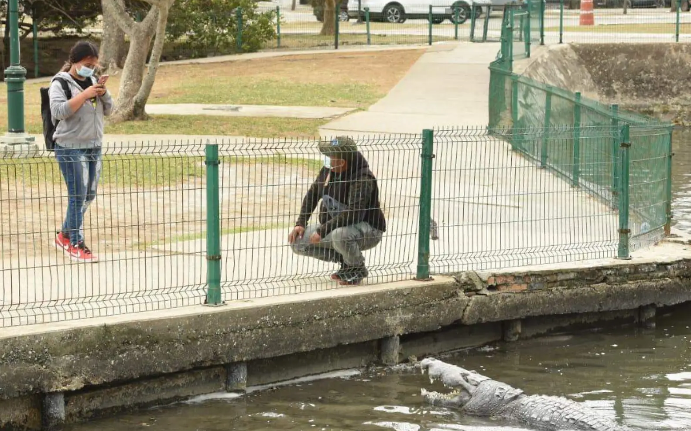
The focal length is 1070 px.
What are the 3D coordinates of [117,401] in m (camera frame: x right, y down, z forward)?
(-1.57, 1.28, 7.34)

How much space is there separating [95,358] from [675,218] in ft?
33.4

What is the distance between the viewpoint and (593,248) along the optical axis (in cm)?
1009

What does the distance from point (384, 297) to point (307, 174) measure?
455cm

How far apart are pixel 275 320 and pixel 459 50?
23.1 metres

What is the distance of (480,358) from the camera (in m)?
8.97

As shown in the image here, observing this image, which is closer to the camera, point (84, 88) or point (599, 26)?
point (84, 88)

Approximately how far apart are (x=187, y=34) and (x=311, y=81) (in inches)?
337

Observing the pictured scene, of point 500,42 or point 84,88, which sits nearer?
point 84,88

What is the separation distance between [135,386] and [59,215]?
13.4ft

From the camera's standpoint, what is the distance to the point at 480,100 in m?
21.7

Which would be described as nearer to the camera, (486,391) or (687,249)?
(486,391)

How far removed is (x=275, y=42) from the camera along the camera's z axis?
3537 centimetres

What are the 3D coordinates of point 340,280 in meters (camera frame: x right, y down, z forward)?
(-0.04, 0.52, 8.53)

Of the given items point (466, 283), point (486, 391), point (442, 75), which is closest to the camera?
point (486, 391)

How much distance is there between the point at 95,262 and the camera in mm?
7759

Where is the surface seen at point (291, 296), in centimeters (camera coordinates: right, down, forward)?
(-41, 62, 808)

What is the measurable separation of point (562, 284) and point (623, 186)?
1.27 metres

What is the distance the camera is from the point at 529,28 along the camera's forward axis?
26.0 meters

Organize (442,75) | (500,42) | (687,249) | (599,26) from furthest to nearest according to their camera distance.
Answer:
(599,26) → (500,42) → (442,75) → (687,249)

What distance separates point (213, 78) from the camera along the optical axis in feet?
85.3

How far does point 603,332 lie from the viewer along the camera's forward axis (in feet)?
32.3

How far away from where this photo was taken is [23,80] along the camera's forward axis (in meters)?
14.1
